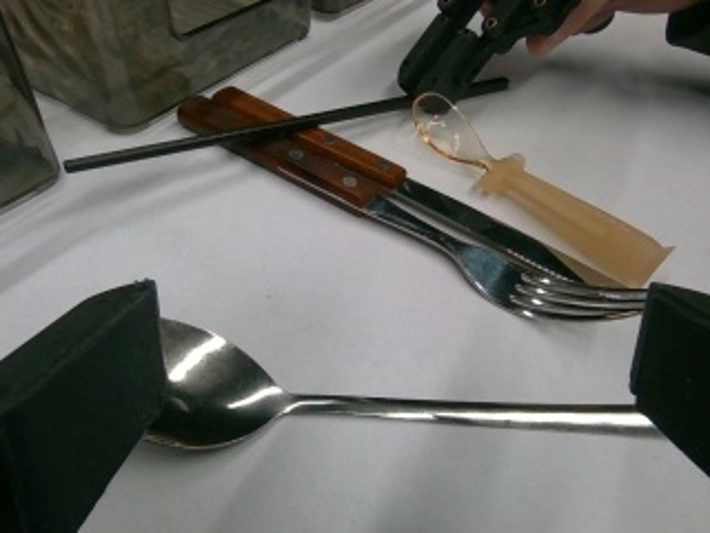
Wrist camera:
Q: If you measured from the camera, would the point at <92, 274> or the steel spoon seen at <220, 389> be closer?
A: The steel spoon seen at <220, 389>
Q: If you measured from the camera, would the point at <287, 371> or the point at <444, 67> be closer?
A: The point at <287, 371>
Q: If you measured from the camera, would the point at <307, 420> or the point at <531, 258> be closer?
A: The point at <307, 420>
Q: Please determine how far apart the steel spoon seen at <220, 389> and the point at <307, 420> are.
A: 2.6 centimetres
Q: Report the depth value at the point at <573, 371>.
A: 16.1 centimetres
